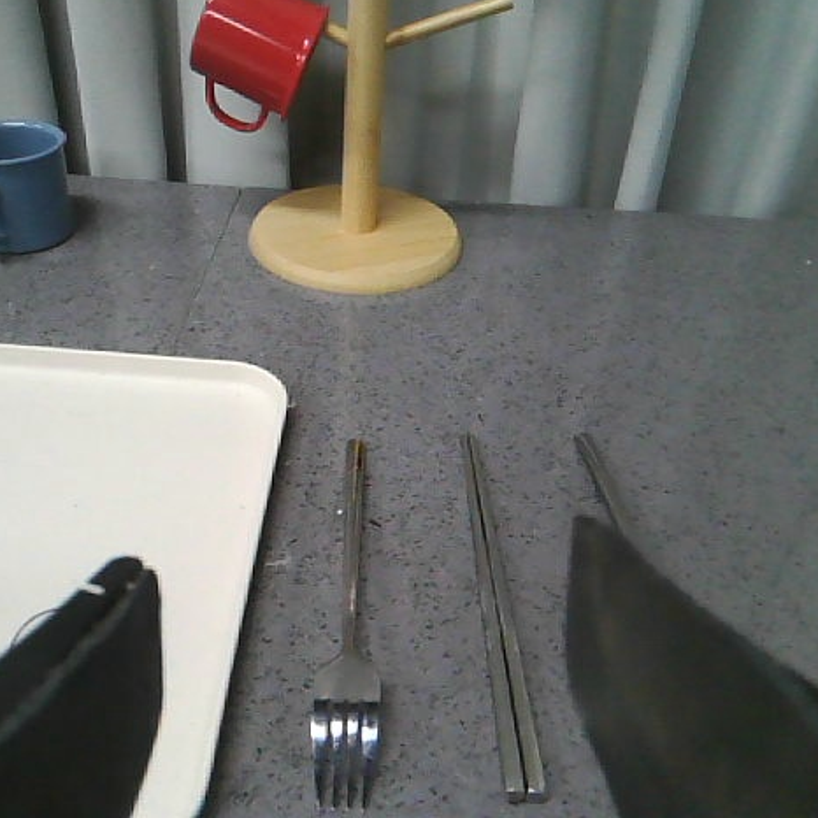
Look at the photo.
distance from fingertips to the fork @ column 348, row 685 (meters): 0.220
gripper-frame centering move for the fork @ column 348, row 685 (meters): 0.006 to the left; 0.149 down
